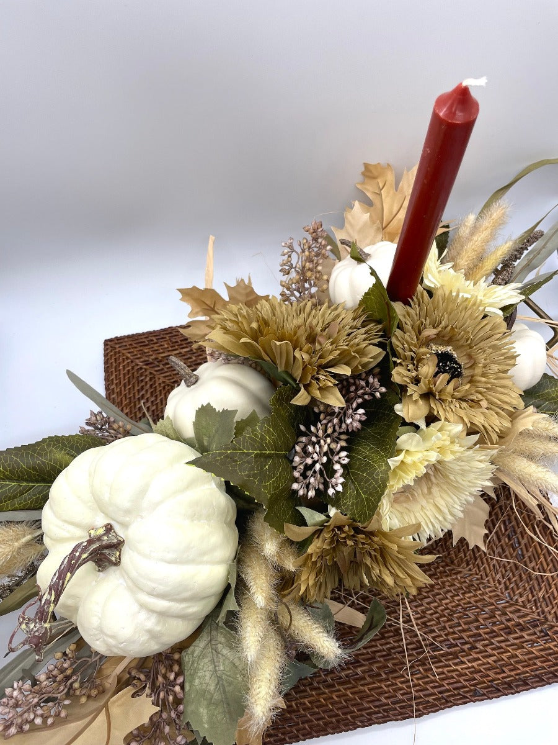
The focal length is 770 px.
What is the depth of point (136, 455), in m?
0.51
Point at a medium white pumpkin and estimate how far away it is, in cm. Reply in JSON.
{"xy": [152, 547], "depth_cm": 48.6}
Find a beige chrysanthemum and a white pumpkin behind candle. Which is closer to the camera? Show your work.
Beige chrysanthemum: at (301, 342), depth ≈ 49.2 cm
White pumpkin behind candle: at (360, 273), depth ≈ 58.4 cm
Compare the depths: 49.2 < 58.4
Answer: beige chrysanthemum
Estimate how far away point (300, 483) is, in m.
0.51
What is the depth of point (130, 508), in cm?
49.4
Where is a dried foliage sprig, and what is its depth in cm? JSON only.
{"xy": [331, 439], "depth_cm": 52.4}
